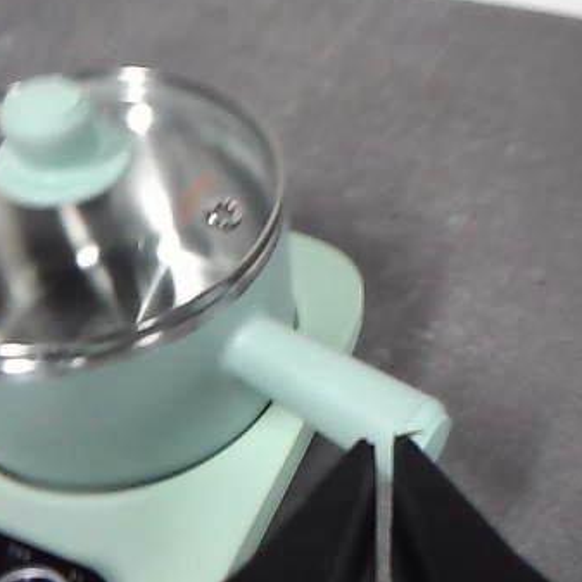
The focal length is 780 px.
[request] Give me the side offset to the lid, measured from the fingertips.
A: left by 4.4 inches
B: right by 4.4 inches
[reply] A
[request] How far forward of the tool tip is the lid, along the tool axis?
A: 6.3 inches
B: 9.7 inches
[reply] A
